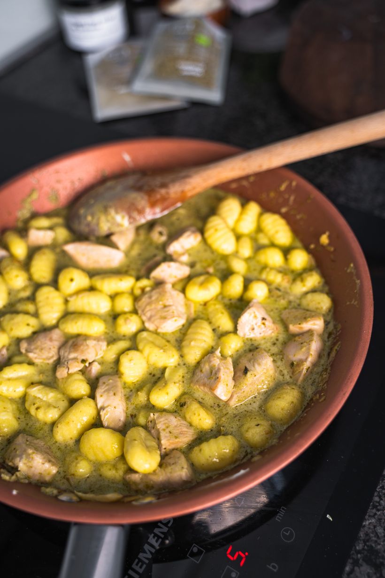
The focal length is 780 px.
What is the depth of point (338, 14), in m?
0.683
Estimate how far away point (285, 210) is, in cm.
60.8
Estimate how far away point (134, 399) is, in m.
0.512
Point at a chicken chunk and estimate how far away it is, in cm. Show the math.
Position in the image: (164, 475)
Edge pixels: (129, 484), (191, 467)
Apparent size = sqrt((191 - 129)^2 + (484 - 467)^2) = 64 px
True size ≈ 3.9 cm
Distance = focal length * true size / apparent size = 780 * 3.9 / 64 = 47.5 cm
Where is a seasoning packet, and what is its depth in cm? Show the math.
Position in the image: (119, 85)
Edge pixels: (88, 54), (151, 113)
Apparent size = sqrt((151 - 88)^2 + (113 - 54)^2) = 86 px
True size ≈ 8.5 cm
Distance = focal length * true size / apparent size = 780 * 8.5 / 86 = 77.1 cm
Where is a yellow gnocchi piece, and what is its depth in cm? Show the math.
Position in the image: (215, 454)
Edge pixels: (192, 462), (239, 444)
Apparent size = sqrt((239 - 192)^2 + (462 - 444)^2) = 50 px
True size ≈ 3.0 cm
Distance = focal length * true size / apparent size = 780 * 3.0 / 50 = 46.8 cm
